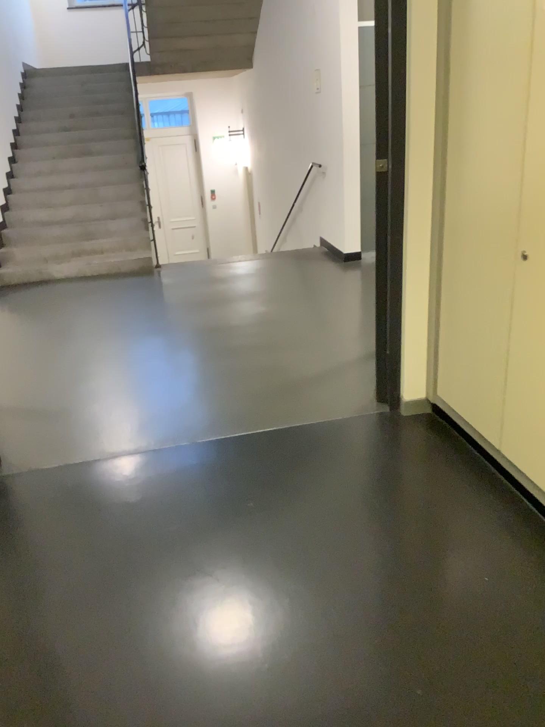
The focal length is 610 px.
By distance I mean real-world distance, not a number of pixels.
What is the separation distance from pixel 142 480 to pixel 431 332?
149 cm

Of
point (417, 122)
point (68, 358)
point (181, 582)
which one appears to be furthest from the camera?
point (68, 358)

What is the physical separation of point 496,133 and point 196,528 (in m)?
1.78

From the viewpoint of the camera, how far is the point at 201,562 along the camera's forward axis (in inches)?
84.3

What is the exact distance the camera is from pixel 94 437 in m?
3.08

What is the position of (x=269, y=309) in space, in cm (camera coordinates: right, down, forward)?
(-1, -36, 480)

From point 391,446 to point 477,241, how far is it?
99cm

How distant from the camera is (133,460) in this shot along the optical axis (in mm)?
2838

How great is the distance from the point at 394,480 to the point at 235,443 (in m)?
0.80

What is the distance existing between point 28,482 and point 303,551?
134 cm

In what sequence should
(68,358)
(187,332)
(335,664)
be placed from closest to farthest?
(335,664) → (68,358) → (187,332)

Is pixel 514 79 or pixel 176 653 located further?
pixel 514 79

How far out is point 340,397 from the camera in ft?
10.8

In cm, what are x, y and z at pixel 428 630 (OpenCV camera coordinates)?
(46, 80, 178)

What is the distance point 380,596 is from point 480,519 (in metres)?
0.54

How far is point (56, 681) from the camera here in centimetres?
173

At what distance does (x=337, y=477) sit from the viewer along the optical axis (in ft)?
8.43

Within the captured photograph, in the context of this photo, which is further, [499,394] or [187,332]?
[187,332]

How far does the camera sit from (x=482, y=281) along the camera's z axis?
2309 millimetres

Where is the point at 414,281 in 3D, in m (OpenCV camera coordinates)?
(0.65, -0.34, 2.75)

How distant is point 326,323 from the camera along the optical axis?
14.4ft

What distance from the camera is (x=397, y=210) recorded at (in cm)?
267

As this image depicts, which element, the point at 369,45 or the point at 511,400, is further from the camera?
the point at 369,45
